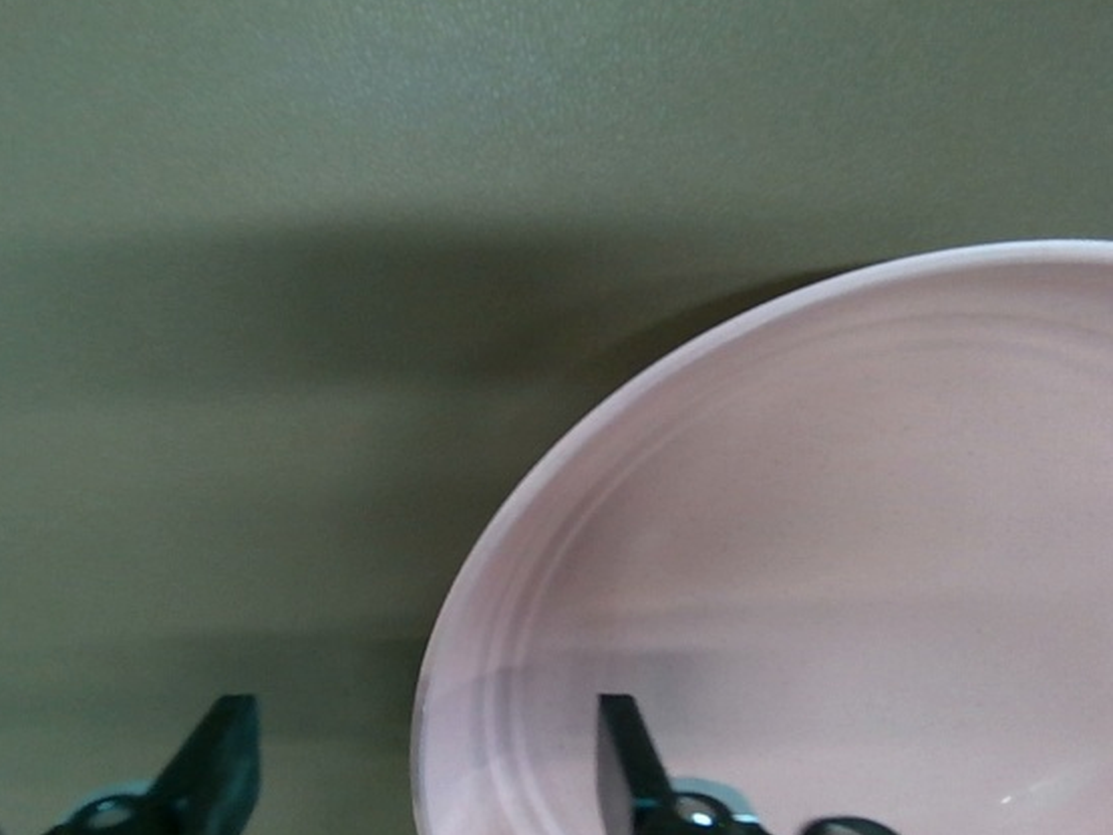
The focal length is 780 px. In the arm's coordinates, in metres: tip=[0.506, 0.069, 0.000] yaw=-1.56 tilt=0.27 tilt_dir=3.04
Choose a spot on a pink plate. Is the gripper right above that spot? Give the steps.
Pink plate: pixel (824, 540)
Where the gripper would land: (426, 728)
Gap right in the picture ≈ 0.079 m
Gap up in the picture ≈ 0.041 m
Picture right, in the arm's axes = (cos(yaw), sin(yaw)) = (cos(-1.56), sin(-1.56)) = (0.011, -1.000)
Picture up, in the arm's axes = (-sin(yaw), cos(yaw)) = (1.000, 0.011)
Move = gap right · picture right + gap up · picture up = 0.079 · (0.011, -1.000) + 0.041 · (1.000, 0.011) = (0.042, -0.079) m
Target = tip + move = (0.506, 0.069) + (0.042, -0.079) = (0.548, -0.010) m
Distance to move = √(0.042² + (-0.079)²) = 0.089 m
Lined up (within 0.02 m)? 0.089 ≥ 0.02, so no
